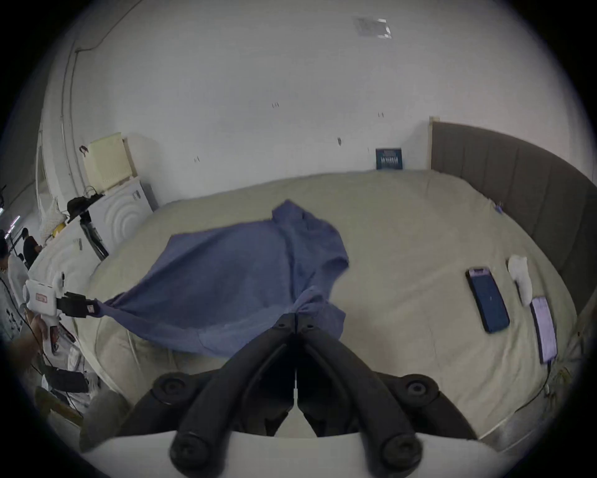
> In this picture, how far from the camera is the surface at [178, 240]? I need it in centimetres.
About 56.5 centimetres.
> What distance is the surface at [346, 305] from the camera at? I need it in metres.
About 0.280 metres.
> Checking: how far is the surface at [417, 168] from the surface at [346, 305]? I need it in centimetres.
About 113.1 centimetres.
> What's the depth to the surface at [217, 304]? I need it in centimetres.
About 31.1 centimetres.
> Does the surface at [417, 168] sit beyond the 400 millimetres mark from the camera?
Yes.
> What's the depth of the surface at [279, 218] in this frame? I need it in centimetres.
About 52.2 centimetres.
